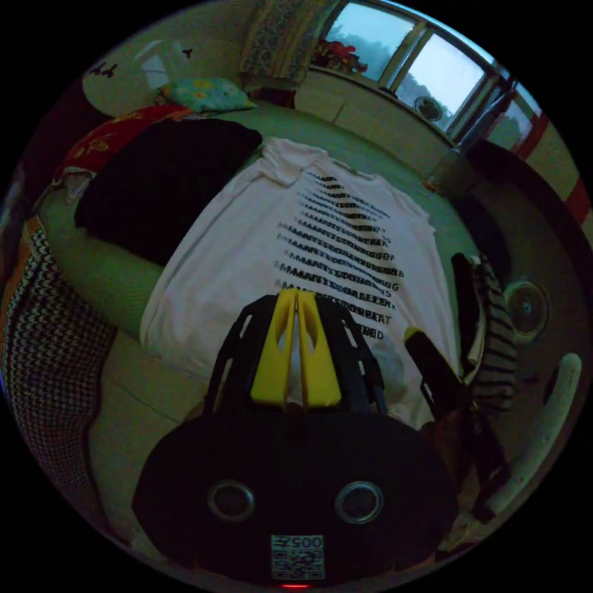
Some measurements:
### Estimate the distance from the camera to the spot at pixel 169,311.
254 millimeters

### camera to the spot at pixel 398,253 longer than camera to the spot at pixel 396,370? Reply YES or NO.
YES

### How far away from the viewer does the spot at pixel 328,232 sit?
416 millimeters

### what's the real distance the spot at pixel 169,311 to the spot at pixel 391,380
453 millimeters

### Estimate the true distance between the spot at pixel 328,232 and the spot at pixel 155,334.
444 millimeters

